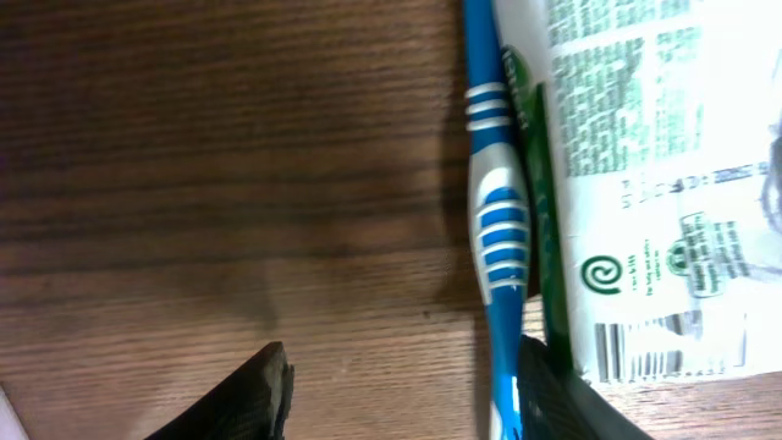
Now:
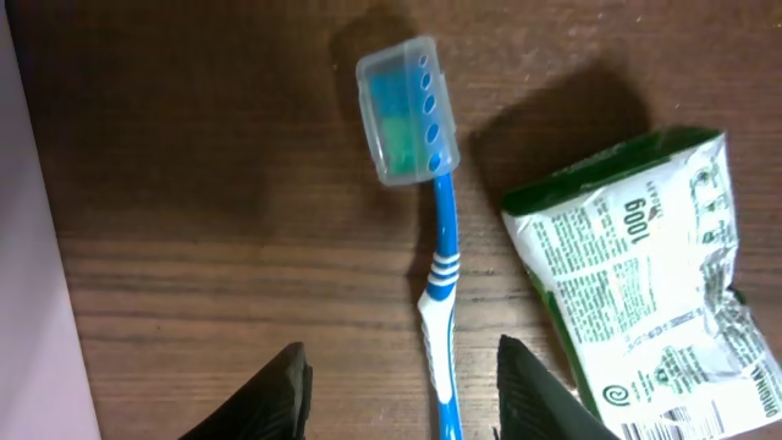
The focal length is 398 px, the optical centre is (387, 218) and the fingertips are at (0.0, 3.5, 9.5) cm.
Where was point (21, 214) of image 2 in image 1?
out of view
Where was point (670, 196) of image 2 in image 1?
out of view
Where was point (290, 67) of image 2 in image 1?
out of view
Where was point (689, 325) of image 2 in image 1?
[741, 186]
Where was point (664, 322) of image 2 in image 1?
[704, 171]
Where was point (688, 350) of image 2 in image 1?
[728, 226]
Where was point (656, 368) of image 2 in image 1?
[674, 243]
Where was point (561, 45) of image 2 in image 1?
out of view
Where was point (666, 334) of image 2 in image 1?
[703, 190]
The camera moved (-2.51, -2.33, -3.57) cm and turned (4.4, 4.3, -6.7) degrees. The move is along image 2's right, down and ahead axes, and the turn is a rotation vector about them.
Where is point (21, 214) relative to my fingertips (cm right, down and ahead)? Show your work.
Same point in image 1: out of view, so can't triangulate
Depth by eye ≈ 11.1 cm
Right of the camera ≈ -10.4 cm
Down from the camera ≈ -0.1 cm
From the fingertips = (right, down, depth) − fingertips = (-10.4, -0.1, 11.1) − (0.0, 3.5, 9.5) = (-10.4, -3.6, 1.6) cm
Between the fingers? no
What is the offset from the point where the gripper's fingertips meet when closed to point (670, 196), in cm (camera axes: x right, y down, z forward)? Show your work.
Same point in image 1: out of view, so can't triangulate
Depth by eye ≈ 9.7 cm
Right of the camera = (x − centre x) × depth ÷ focal length = (670 − 387) × 9.7 ÷ 398 = 6.9 cm
Down from the camera = (y − centre y) × depth ÷ focal length = (196 − 218) × 9.7 ÷ 398 = -0.5 cm
From the fingertips = (right, down, depth) − fingertips = (6.9, -0.5, 9.7) − (0.0, 3.5, 9.5) = (6.9, -4.0, 0.2) cm
Between the fingers? no
